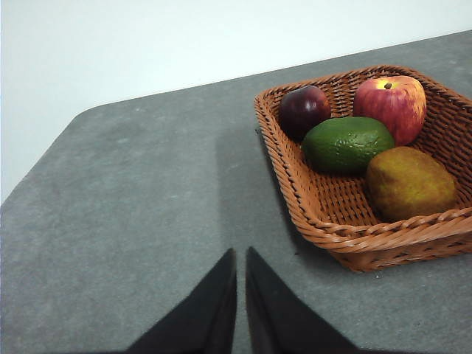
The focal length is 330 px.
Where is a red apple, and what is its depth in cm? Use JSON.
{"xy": [390, 103], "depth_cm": 32.7}
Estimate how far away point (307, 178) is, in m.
0.33
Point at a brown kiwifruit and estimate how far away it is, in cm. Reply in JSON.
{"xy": [410, 184], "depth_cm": 24.6}
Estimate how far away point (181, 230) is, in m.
0.33
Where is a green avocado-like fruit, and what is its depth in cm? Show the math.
Location: (347, 143)
Endpoints: (302, 145), (394, 145)
Apparent size = 394 - 302 = 92 px
Physical size: about 8.6 cm
Distance = focal length * physical size / apparent size = 330 * 8.6 / 92 = 30.8 cm
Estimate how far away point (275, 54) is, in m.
0.69
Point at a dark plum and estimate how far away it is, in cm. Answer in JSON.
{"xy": [302, 109], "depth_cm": 38.0}
